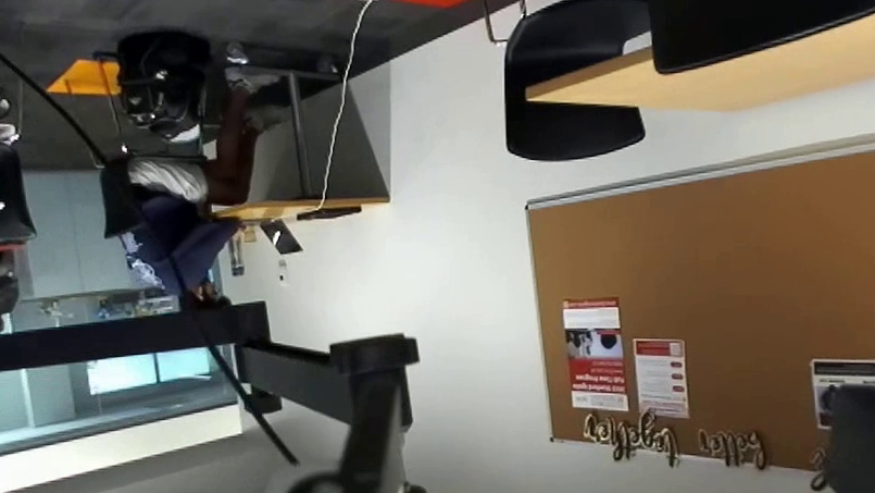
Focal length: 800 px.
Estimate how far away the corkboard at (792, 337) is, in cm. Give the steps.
True size ≈ 95.5 cm
Edge pixels: (782, 167), (800, 467)
Size in pixels = √((800 − 782)² + (467 − 167)²) = 301 px
Distance = focal length × true size / size in pixels = 800 × 95.5 / 301 = 253.8 cm
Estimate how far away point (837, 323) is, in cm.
241.6
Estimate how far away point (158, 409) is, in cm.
552.9
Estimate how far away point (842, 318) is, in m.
2.402
